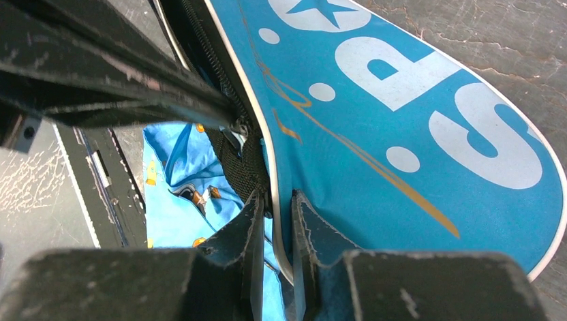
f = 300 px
> how far away is the surface at (439,62) from the camera in this shot
Use cm. No need to be exact. Spell it out.
twenty-three centimetres
> how far away is the surface at (541,260) from the camera in this shot
Use cm. No need to be exact. Spell it out.
sixteen centimetres
> how far away is the surface at (392,16) from the camera in this shot
Use cm. No need to be exact. Spell it out.
thirty centimetres
> how far away is the surface at (216,46) from the camera in this shot
Use cm. No need to be exact. Spell it out.
thirteen centimetres
> how far away is the surface at (180,187) from the camera in this shot
Use cm. No need to be exact. Spell it out.
thirty-six centimetres
> how far away is the surface at (26,279) from the camera in this shot
Use cm. No need to be exact. Spell it out.
three centimetres
> Find the distance between the surface at (279,197) and the camera. Use cm. No need to be exact. Spell it out.
thirteen centimetres
